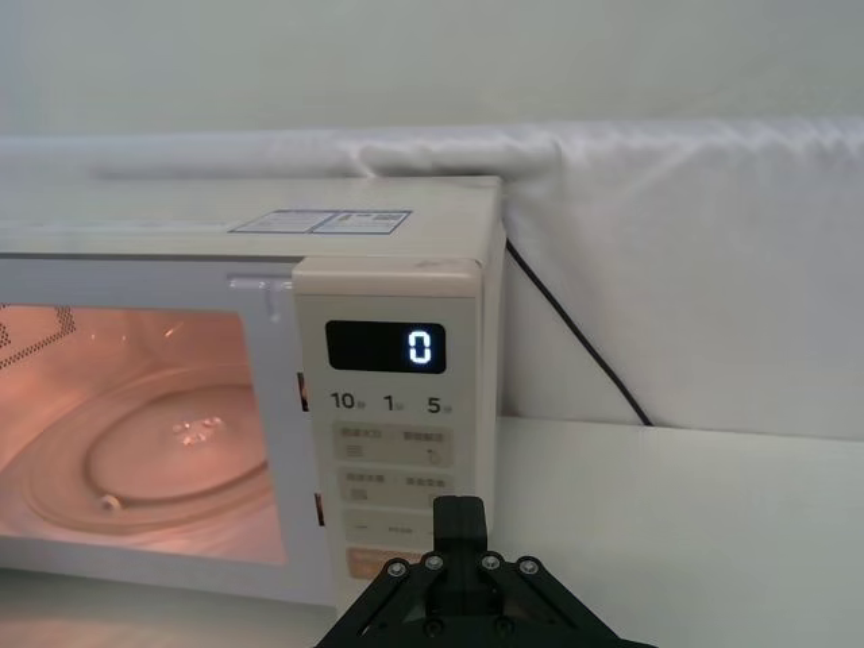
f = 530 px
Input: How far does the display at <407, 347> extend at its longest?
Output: 0.052 meters.
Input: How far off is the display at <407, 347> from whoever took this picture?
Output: 0.229 meters.
